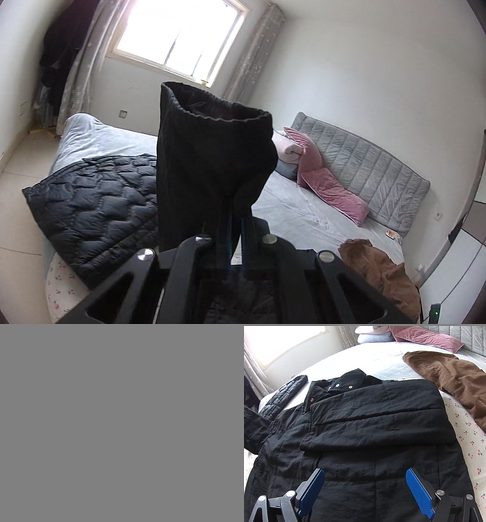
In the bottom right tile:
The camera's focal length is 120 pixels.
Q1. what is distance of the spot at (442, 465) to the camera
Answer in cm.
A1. 15.2 cm

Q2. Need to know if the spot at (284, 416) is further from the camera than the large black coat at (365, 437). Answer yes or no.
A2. yes

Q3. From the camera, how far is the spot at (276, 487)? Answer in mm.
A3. 196 mm

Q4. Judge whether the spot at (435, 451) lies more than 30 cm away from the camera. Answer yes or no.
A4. no

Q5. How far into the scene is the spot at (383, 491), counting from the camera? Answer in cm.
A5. 15.4 cm

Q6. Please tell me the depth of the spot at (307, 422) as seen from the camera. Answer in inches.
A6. 11.7 in

